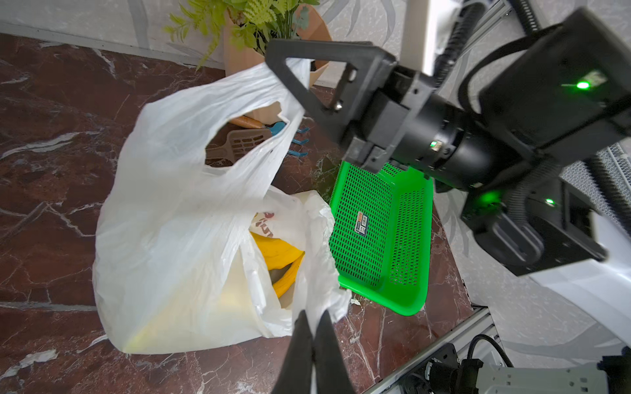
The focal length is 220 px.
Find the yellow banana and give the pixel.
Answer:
[276, 254]

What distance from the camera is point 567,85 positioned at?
0.398 ft

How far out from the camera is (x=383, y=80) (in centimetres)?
14.9

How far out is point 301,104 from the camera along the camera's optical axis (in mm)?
170

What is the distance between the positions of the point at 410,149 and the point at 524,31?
699mm

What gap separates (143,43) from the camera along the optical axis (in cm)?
46.0

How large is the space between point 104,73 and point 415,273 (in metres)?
0.72

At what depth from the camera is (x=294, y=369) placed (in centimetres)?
6.4

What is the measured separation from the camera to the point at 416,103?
0.13m

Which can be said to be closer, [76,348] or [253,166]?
[253,166]

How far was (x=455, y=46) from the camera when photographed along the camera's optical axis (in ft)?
0.45

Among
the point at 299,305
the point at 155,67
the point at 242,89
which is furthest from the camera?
the point at 155,67

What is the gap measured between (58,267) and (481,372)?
0.70m

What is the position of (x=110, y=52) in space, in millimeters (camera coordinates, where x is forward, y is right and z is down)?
(419, -387, -256)

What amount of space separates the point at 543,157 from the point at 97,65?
63.9 cm

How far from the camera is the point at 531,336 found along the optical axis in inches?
23.63

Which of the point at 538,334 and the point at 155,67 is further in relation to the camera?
the point at 538,334

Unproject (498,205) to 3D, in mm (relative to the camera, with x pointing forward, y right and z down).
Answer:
(167, 140, 7)
